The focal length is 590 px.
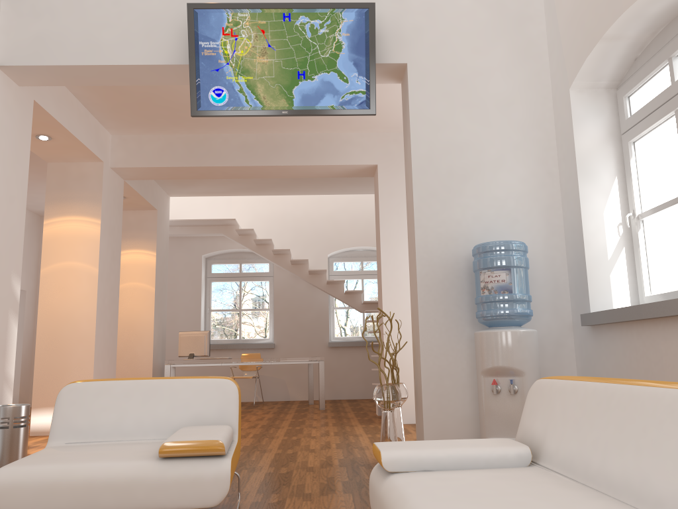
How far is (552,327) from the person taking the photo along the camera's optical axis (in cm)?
426

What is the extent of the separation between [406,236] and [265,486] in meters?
3.90

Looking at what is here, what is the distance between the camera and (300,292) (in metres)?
10.7

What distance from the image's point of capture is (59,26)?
14.9ft

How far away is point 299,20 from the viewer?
4.36 m

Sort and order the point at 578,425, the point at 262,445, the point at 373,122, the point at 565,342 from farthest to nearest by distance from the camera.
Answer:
the point at 373,122 > the point at 262,445 > the point at 565,342 > the point at 578,425

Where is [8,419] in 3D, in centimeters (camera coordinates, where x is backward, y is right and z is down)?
(-439, -247, 124)

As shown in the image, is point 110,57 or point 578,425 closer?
point 578,425

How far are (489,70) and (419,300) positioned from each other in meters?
1.89

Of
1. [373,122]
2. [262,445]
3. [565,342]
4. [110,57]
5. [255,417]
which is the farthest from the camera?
[255,417]

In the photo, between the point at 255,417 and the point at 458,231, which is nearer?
the point at 458,231

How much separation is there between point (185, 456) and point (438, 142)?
3.01 m

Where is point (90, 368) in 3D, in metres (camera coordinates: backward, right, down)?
(-6.30, -2.67, 1.22)

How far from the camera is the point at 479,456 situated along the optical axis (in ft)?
6.67

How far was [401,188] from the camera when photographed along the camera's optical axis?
22.8 ft

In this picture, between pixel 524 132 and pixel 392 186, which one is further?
pixel 392 186

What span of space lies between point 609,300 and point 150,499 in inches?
124

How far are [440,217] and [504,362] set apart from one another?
3.87 ft

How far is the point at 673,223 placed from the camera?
4.10 meters

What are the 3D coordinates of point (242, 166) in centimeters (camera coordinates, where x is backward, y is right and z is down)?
(-694, -114, -104)

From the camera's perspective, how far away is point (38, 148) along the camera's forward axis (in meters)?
6.23

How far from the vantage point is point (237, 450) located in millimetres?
2849

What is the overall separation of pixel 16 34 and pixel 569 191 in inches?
171
